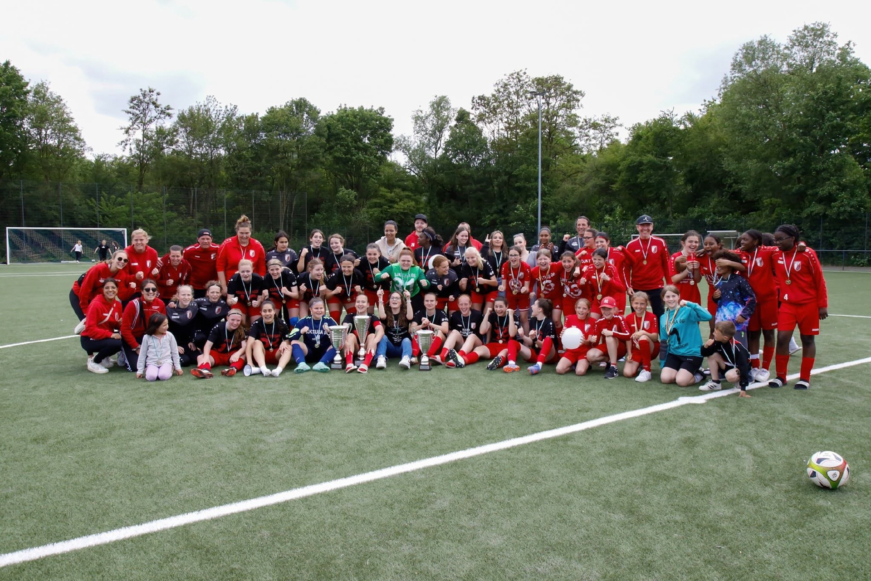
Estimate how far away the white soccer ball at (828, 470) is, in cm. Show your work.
Opposite edges: (806, 469), (849, 469)
Real size ~ 27.4 cm
Size in pixels = 849 - 806 = 43 px
Focal length ~ 590 px
Depth = focal length * real size / size in pixels = 590 * 27.4 / 43 = 376.0 cm
